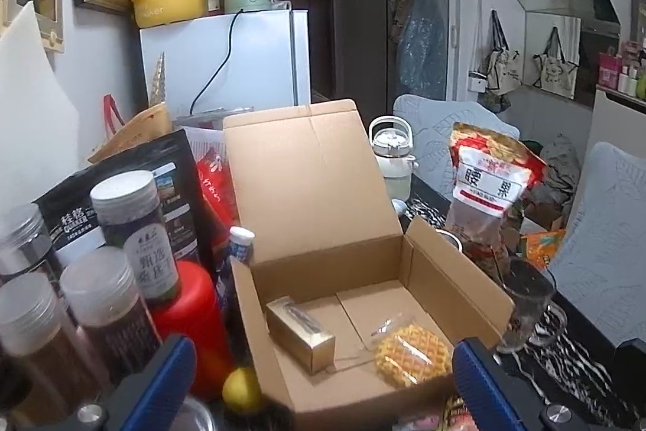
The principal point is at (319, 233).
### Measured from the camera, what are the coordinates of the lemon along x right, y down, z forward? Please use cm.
[-8.2, 16.0, 35.6]

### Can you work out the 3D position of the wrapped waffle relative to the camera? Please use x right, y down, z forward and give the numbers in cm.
[10.7, 14.7, 40.3]

